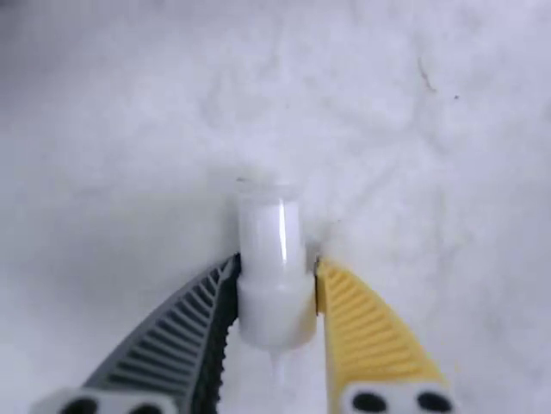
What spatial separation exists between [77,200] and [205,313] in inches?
2.29

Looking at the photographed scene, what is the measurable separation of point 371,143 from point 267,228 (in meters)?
0.043

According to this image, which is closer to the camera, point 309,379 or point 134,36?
point 134,36

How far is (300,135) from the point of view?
0.120m

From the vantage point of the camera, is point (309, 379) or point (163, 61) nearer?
point (163, 61)

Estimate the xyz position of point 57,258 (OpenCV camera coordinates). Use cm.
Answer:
(-7.3, 1.7, 13.0)

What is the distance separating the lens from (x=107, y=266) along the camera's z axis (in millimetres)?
131

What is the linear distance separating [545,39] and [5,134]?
0.536 feet

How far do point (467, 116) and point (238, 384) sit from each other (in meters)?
0.123

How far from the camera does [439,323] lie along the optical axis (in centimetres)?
14.2

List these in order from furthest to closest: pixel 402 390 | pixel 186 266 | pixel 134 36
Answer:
pixel 186 266
pixel 134 36
pixel 402 390

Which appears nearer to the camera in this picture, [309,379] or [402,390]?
[402,390]

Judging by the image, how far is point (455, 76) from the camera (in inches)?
4.57

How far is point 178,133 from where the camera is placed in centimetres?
11.9

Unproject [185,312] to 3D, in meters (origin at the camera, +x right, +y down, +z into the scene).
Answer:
(-0.024, 0.027, 0.101)

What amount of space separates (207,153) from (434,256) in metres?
0.084

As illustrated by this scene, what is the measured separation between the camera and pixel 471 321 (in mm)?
142

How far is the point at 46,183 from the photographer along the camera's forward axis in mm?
122

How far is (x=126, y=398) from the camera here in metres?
0.074

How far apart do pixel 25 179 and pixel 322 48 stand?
0.326 feet

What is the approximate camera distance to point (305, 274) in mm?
118

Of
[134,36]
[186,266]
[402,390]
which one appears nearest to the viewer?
[402,390]

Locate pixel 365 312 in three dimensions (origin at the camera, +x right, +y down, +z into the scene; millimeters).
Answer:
(24, 28, 103)
